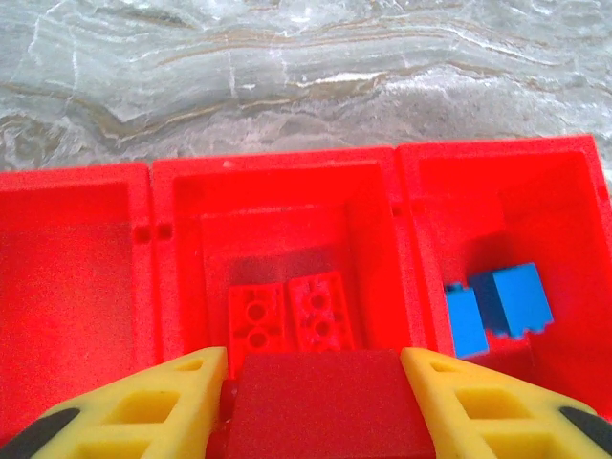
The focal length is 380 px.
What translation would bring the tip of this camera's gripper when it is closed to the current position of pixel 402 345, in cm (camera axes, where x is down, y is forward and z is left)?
(2.3, 9.3, -4.4)

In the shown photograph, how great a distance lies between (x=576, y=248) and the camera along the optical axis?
0.718 ft

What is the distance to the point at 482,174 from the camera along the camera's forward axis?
0.756ft

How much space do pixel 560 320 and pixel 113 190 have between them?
0.889 ft

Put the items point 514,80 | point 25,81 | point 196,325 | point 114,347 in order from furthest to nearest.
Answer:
point 514,80, point 25,81, point 114,347, point 196,325

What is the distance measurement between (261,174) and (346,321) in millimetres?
100

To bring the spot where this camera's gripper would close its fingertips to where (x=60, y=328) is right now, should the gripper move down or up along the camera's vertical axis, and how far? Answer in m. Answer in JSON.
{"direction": "down", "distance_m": 0.024}

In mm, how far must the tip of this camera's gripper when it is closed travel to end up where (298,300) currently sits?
134

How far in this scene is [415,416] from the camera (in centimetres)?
6.9

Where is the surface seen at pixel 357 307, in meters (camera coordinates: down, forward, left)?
(0.052, 0.251, -0.031)

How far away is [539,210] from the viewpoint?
24.1 centimetres

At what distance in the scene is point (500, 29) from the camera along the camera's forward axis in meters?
0.314

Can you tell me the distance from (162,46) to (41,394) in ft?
0.785

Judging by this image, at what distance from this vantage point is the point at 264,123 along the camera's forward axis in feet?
0.880

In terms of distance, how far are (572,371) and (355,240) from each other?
15.7cm

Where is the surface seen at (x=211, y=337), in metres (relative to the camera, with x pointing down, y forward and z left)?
(0.067, 0.233, 0.062)

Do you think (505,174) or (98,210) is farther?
(505,174)

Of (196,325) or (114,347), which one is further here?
(114,347)

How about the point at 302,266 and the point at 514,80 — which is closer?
the point at 302,266

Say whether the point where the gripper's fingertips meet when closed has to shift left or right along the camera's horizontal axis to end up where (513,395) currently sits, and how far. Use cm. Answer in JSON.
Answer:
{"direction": "right", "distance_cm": 3.5}

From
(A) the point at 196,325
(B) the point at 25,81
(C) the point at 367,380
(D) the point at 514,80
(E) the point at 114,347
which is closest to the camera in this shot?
(C) the point at 367,380

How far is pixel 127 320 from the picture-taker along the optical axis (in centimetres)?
22.9

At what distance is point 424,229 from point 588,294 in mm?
115

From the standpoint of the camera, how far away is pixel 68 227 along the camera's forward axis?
0.234m

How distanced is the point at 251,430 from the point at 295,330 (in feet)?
0.538

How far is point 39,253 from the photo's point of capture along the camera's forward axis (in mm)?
229

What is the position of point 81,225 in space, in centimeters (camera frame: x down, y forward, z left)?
(-0.3, 23.5, 14.4)
